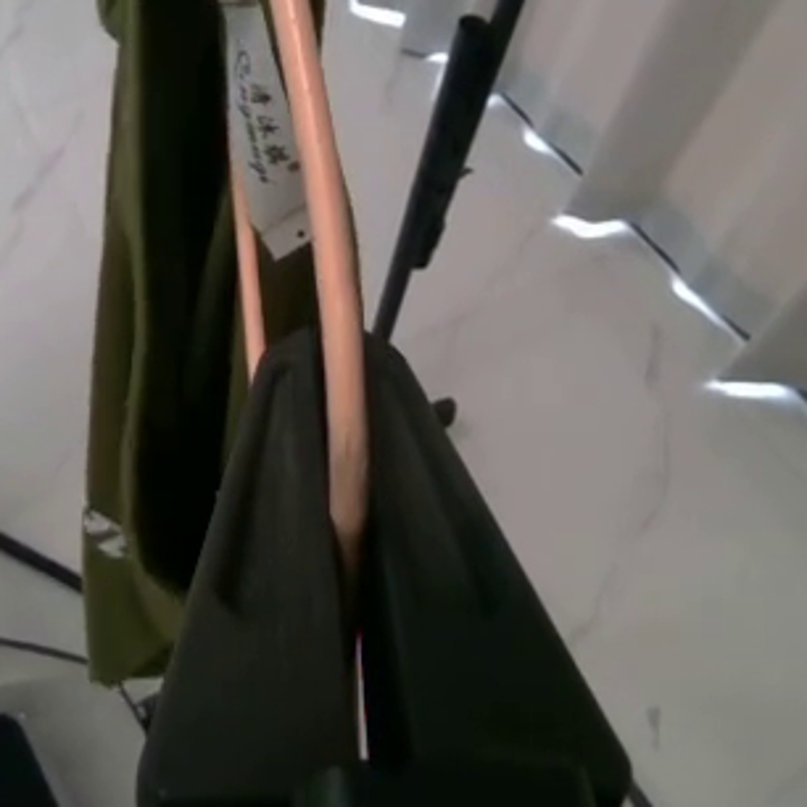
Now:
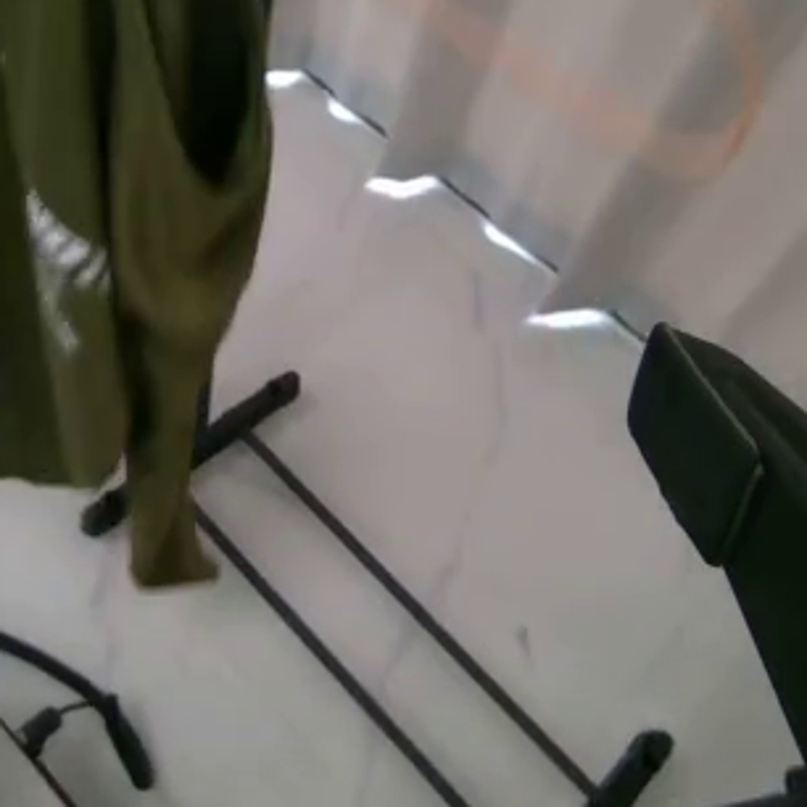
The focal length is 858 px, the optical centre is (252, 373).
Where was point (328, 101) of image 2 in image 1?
[524, 129]
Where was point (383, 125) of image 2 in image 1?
[579, 162]
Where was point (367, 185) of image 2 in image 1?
[553, 221]
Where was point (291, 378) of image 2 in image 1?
[447, 405]
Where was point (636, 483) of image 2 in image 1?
[804, 579]
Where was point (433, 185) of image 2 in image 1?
[623, 231]
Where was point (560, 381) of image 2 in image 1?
[733, 455]
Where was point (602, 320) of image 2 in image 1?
[789, 397]
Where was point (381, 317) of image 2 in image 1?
[548, 359]
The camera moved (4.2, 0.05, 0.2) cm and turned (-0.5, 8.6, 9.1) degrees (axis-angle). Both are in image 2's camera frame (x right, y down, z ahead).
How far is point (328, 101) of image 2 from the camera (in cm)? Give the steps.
In image 1: (524, 129)
Lens distortion: small
With the camera's turn undone = (524, 129) rotated by (0.5, -8.6, -9.1) degrees = (348, 100)
Disparity in x = 348 - 328 = 20 px
Pixels from centre = 348 - 252 = 96 px
Depth = (focal length * move right - pixels from centre * move ahead) / disparity = (858 * 4.2 - 96 * 0.2) / 20 = (3603.6 - 19.2) / 20 = 3584.4 / 20 = 179.2 cm
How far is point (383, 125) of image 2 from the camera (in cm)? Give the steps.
In image 1: (579, 162)
Lens distortion: small
With the camera's turn undone = (579, 162) rotated by (0.5, -8.6, -9.1) degrees = (404, 126)
Disparity in x = 404 - 383 = 21 px
Pixels from centre = 404 - 252 = 152 px
Depth = (focal length * move right - pixels from centre * move ahead) / disparity = (858 * 4.2 - 152 * 0.2) / 21 = (3603.6 - 30.4) / 21 = 3573.2 / 21 = 170.2 cm
